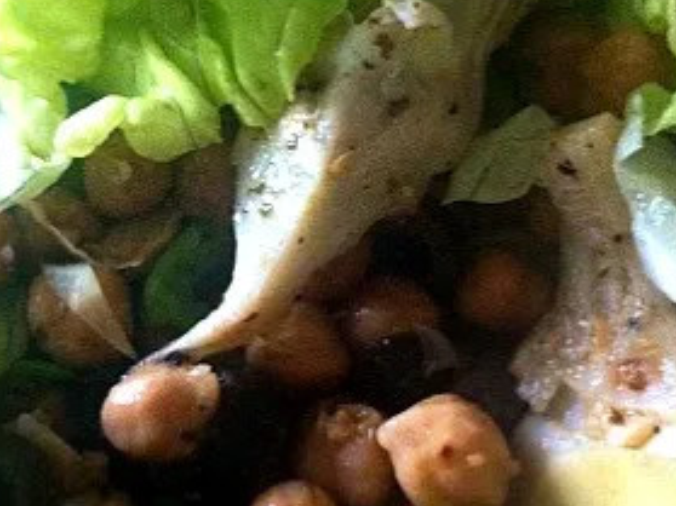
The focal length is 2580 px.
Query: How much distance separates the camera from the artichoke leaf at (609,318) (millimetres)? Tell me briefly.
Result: Looking through the camera, the artichoke leaf at (609,318) is about 254 millimetres away.
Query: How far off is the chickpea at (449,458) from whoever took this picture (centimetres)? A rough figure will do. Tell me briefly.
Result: The z-distance from the camera to the chickpea at (449,458) is 24 centimetres.
